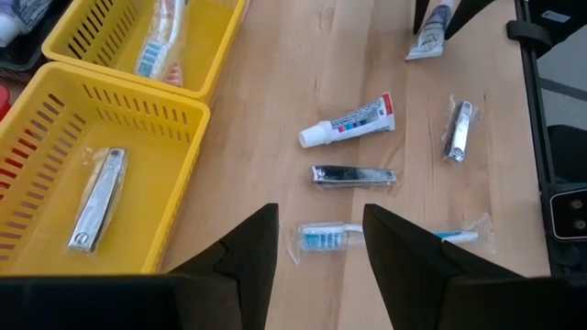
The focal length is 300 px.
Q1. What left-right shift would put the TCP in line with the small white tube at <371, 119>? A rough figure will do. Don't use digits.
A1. two inches right

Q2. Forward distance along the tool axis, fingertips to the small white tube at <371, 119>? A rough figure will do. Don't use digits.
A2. seven inches

